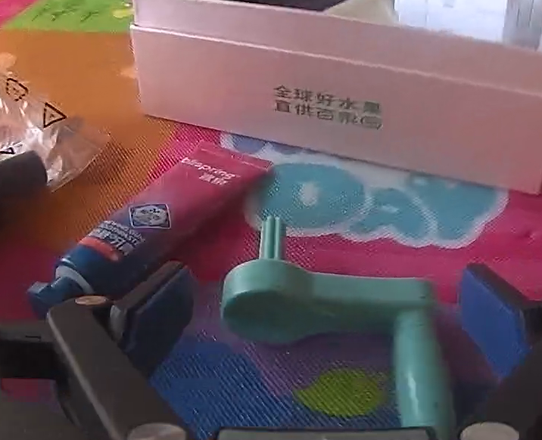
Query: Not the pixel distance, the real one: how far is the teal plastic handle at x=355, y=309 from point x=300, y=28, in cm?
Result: about 12.0 cm
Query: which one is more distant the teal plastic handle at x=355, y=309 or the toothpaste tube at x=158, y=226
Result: the toothpaste tube
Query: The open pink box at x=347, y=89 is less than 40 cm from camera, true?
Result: yep
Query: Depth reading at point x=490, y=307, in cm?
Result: about 10.9 cm
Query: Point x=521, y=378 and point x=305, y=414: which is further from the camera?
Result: point x=305, y=414
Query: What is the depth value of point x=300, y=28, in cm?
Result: about 22.4 cm
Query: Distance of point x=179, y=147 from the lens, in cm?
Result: about 26.9 cm
